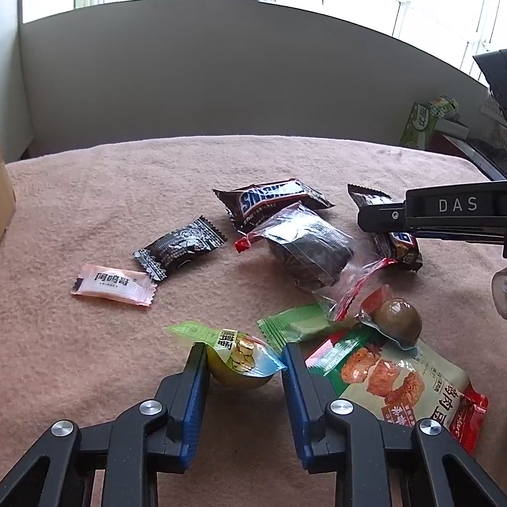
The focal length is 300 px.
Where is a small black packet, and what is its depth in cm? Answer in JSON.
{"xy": [196, 239], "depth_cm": 17.5}
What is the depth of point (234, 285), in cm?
16.5
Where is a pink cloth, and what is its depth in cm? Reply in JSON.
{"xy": [51, 355], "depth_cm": 11.9}
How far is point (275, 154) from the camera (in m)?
0.276
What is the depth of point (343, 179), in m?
0.261
